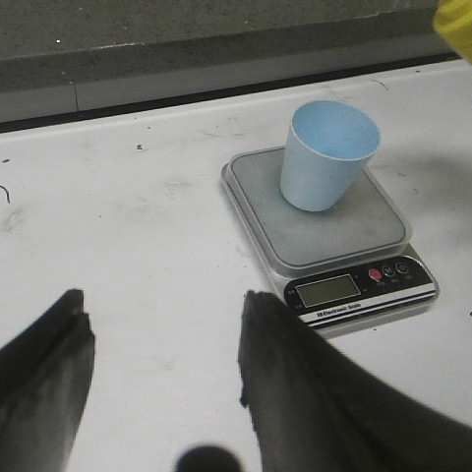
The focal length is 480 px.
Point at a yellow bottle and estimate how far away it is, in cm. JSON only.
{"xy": [459, 19], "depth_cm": 37.8}
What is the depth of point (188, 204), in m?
0.504
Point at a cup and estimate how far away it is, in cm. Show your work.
Position in the image: (332, 140)
Edges: (285, 198), (353, 107)
Apparent size = √((353 - 285)² + (198 - 107)²) = 114 px
Actual size ≈ 9.9 cm
Distance = focal length × actual size / apparent size = 480 × 9.9 / 114 = 41.7 cm
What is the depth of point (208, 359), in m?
0.400
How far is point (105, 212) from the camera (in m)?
0.489
